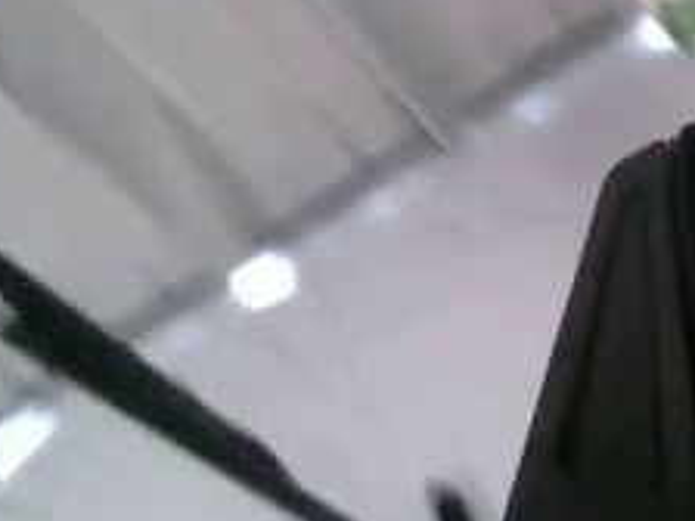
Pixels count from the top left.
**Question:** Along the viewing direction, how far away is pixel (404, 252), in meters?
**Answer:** 1.6

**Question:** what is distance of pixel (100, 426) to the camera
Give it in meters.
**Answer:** 1.7

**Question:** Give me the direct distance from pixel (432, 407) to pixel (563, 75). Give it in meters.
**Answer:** 0.6

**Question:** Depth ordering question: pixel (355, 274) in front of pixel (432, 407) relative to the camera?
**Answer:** No.

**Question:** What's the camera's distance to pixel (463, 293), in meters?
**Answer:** 1.5

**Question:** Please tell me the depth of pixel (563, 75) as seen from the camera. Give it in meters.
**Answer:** 1.6

